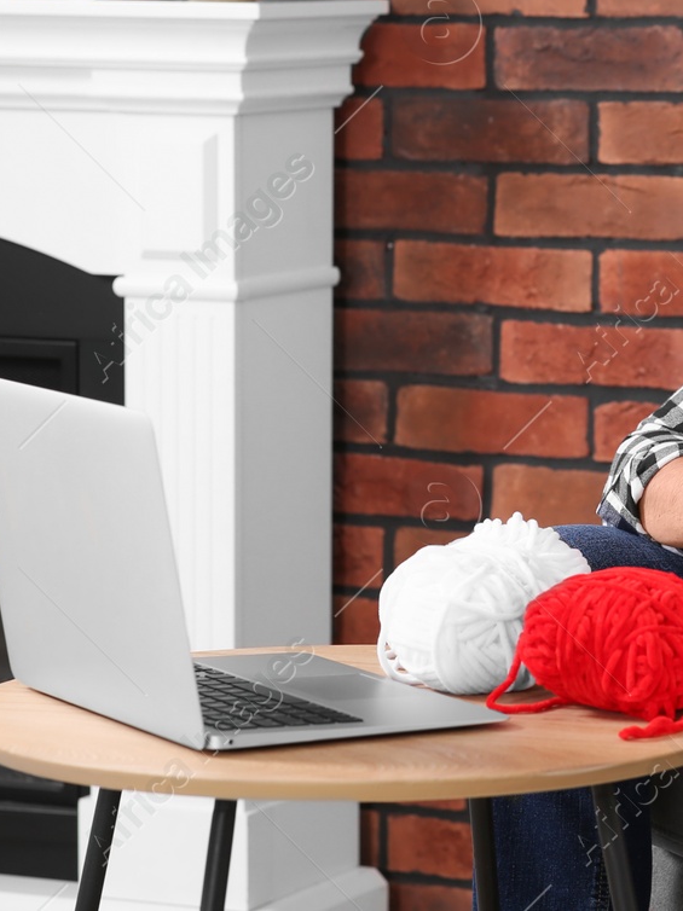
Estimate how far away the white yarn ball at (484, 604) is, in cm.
503.0
